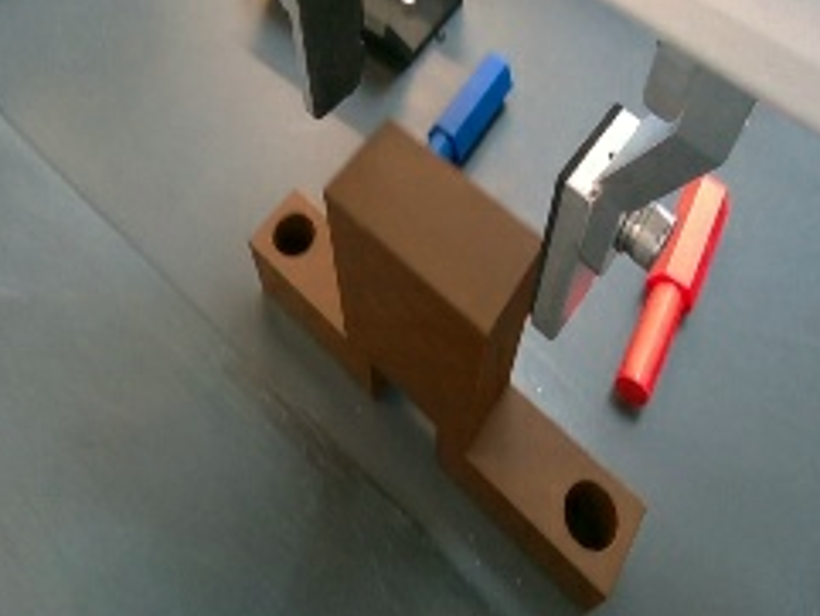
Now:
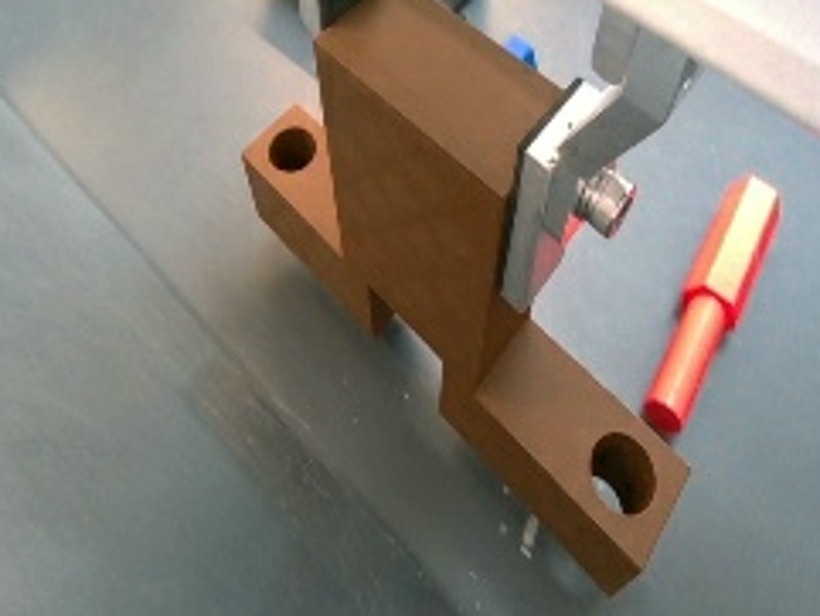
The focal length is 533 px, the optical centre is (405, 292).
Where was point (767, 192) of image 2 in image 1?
[716, 190]
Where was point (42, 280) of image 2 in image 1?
[70, 293]
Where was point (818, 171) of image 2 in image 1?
[760, 169]
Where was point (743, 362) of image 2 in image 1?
[699, 340]
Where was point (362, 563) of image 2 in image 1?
[375, 530]
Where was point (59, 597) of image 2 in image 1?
[127, 563]
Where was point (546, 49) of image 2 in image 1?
[521, 63]
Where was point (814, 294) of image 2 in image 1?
[759, 277]
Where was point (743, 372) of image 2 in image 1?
[699, 349]
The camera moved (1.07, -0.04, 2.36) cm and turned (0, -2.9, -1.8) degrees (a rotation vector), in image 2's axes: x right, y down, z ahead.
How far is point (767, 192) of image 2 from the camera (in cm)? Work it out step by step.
Same point in image 1: (716, 190)
Lens distortion: small, but non-square pixels can throw off triangulation
Depth ≈ 23.0 cm
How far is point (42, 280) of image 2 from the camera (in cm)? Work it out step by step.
Same point in image 1: (70, 293)
Lens distortion: small
Corrected for the turn = (70, 293) rotated by (0, 2.9, 1.8) degrees = (107, 283)
Disparity in x = 107 - 42 = 65 px
Pixels from centre = 107 - 405 = -298 px
Depth = (focal length × move right - pixels from centre × move ahead) / disparity = (533 × 1.07 - (-298) × 2.36) / 65 = (570.31 - (-703.28)) / 65 = 1273.59 / 65 = 19.6 cm
